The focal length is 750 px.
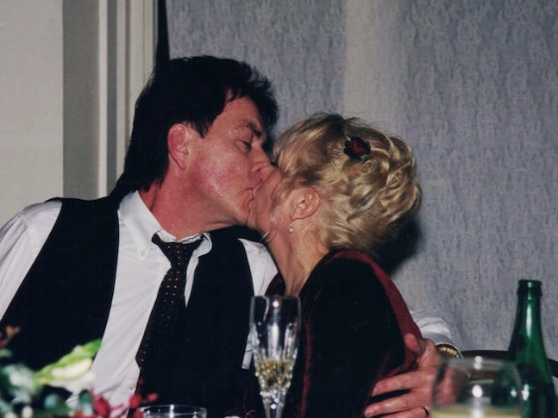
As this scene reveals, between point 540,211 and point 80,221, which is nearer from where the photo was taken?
point 80,221

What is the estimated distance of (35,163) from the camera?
2105 millimetres

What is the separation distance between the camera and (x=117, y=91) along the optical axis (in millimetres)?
2468

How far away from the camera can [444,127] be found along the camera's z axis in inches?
105

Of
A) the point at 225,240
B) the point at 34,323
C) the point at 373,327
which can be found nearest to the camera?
the point at 373,327

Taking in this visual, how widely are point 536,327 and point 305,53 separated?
173 centimetres

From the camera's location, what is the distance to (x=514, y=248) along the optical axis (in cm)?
267

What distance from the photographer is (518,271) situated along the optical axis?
267cm

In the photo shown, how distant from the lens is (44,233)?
6.00 feet

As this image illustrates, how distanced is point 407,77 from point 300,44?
1.30ft

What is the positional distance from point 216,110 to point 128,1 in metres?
0.66

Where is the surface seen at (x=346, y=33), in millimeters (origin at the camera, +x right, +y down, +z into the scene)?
(240, -629, 2695)

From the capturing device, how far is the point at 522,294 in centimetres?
112

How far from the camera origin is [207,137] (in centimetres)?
207

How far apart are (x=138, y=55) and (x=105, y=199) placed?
0.70 metres

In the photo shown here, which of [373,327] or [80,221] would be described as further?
[80,221]

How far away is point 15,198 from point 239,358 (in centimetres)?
79

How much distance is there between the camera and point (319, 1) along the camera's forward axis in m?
2.69

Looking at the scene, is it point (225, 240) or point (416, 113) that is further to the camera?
point (416, 113)

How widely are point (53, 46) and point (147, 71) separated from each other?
50cm

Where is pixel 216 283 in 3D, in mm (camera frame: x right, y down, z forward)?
(-161, 193, 1944)

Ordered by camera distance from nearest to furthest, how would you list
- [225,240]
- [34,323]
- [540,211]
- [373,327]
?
[373,327], [34,323], [225,240], [540,211]

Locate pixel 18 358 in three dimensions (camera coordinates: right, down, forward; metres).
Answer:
(-0.62, 0.35, 1.75)
